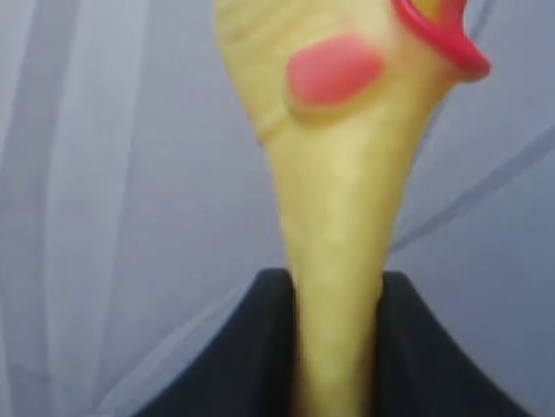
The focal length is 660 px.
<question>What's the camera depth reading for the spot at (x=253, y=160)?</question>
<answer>About 32.6 cm.</answer>
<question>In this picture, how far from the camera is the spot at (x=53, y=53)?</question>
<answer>Depth: 29.2 cm.</answer>
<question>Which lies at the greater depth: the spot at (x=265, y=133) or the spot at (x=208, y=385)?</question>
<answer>The spot at (x=265, y=133) sits farther back.</answer>
